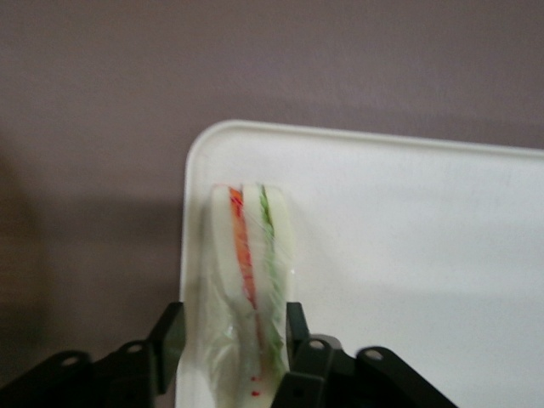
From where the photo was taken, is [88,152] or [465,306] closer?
[88,152]

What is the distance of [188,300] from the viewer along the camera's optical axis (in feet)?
0.788

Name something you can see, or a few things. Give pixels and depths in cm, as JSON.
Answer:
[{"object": "tray", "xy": [425, 255], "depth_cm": 24.7}]

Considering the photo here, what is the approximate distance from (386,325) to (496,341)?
0.297 feet

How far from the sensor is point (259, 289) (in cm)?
18.9

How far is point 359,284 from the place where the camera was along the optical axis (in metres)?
0.248

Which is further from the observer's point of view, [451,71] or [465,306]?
[465,306]

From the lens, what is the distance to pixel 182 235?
0.240 metres

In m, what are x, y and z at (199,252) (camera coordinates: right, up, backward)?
(-0.054, -0.032, -0.237)

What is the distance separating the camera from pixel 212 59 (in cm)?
22.4

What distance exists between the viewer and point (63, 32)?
0.715 ft

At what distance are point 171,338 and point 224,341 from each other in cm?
6.7

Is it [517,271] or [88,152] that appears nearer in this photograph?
[88,152]

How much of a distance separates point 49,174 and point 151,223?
7.8cm

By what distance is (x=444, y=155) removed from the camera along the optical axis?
23.7 cm

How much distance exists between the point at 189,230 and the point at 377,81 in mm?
169

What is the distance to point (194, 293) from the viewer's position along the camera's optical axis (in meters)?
0.240

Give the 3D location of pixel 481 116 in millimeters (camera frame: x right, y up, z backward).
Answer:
(149, 66, -235)
